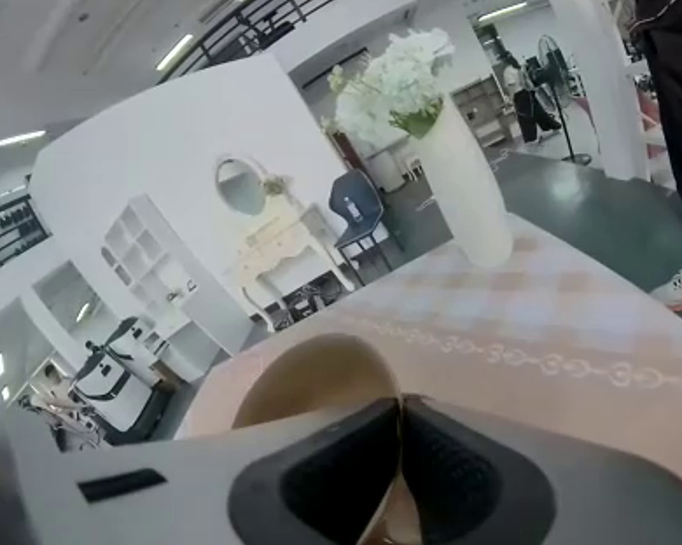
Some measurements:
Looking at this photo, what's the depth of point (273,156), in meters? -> 2.25 m
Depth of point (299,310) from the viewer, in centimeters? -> 230 cm
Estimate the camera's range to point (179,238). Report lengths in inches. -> 109 in
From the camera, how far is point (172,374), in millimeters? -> 2982 mm
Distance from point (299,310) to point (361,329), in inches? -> 78 in
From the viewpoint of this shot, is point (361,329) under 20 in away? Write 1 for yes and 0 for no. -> 1
